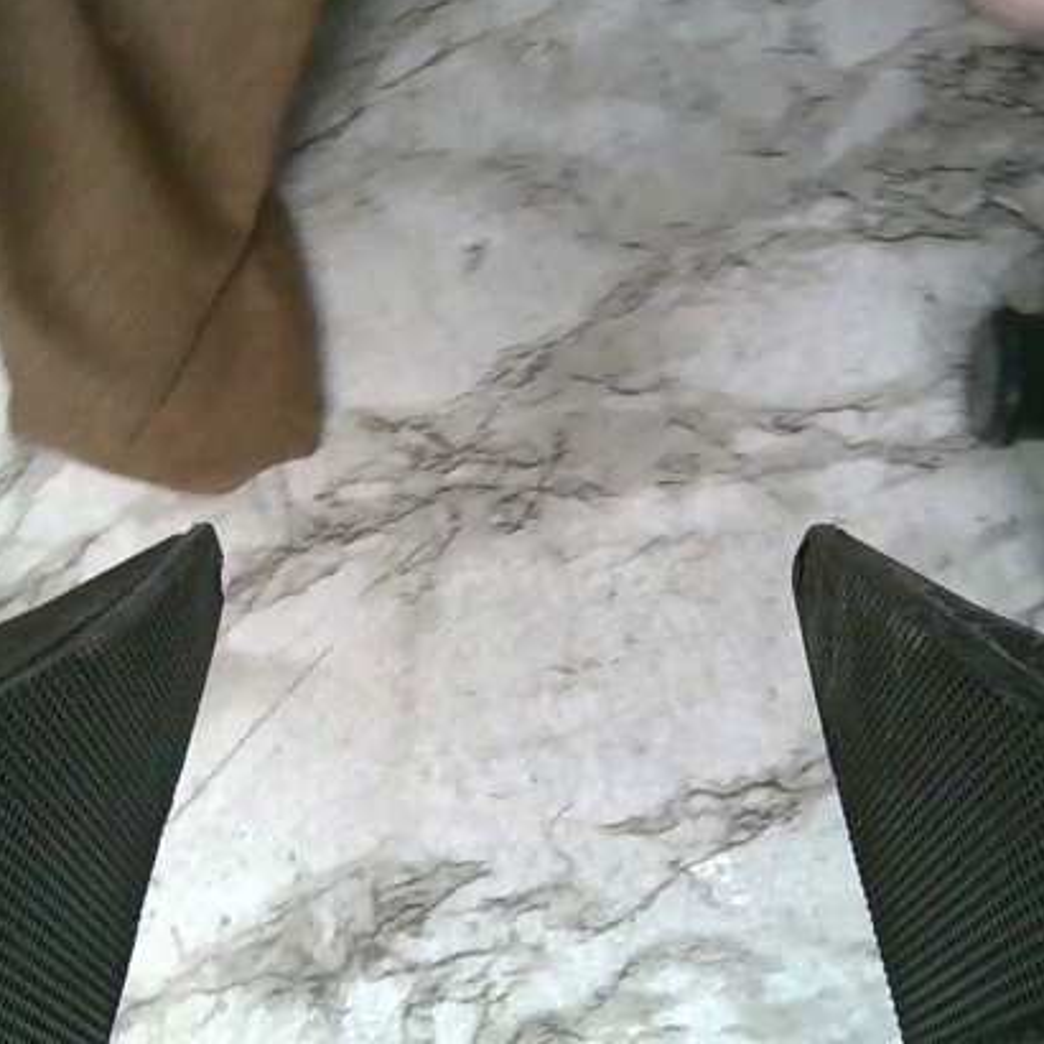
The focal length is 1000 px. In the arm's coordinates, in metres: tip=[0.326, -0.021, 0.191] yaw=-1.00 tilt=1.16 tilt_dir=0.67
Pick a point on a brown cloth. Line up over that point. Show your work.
Brown cloth: pixel (67, 11)
Spot straight below the gripper: (628, 642)
Error right in the image: about -0.141 m
Error up in the image: about 0.171 m
Image right, in the arm's axes = (cos(yaw), sin(yaw)) = (cos(-1.00), sin(-1.00)) = (0.540, -0.841)
Image up, in the arm's axes = (-sin(yaw), cos(yaw)) = (0.841, 0.540)
Move = error right * image right + error up * image up = -0.141 * (0.540, -0.841) + 0.171 * (0.841, 0.540) = (0.068, 0.211) m
Goal = tip + move = (0.326, -0.021) + (0.068, 0.211) = (0.394, 0.190) m
Length of the move = sqrt(0.068^2 + 0.211^2) = 0.222 m
Already lined up (within 0.02 m)? 0.222 >= 0.02, so no
